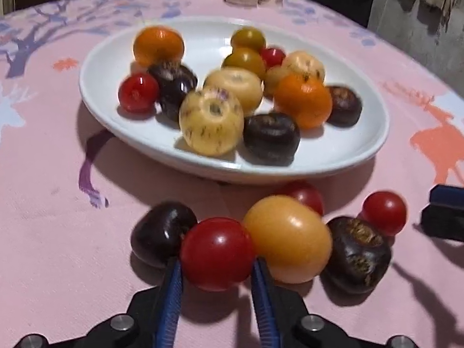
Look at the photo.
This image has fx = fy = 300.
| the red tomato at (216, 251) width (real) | 0.030 meters |
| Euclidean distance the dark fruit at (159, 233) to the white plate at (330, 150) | 0.148 meters |
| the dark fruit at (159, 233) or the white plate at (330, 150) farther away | the white plate |
